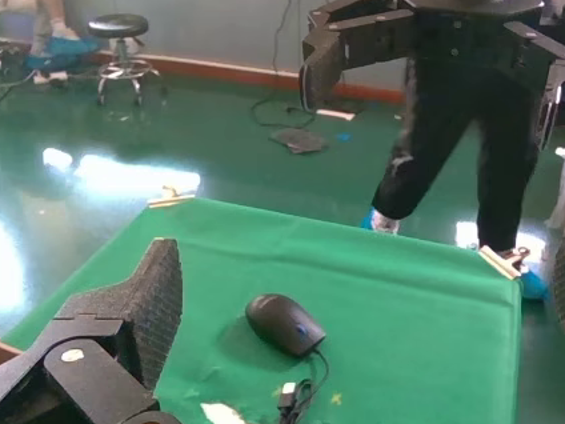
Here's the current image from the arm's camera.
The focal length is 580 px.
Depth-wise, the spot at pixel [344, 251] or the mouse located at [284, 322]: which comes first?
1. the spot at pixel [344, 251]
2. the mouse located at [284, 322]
2
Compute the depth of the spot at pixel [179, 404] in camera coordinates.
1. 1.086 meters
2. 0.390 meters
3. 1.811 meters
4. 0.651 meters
4
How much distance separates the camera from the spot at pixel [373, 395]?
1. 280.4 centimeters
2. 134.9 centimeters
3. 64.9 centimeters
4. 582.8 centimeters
3
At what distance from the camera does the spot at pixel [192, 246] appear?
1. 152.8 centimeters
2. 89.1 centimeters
2
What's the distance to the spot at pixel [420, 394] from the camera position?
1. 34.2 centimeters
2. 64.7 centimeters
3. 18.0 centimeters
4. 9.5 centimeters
2
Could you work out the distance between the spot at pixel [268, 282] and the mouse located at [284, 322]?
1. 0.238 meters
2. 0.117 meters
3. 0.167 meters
2
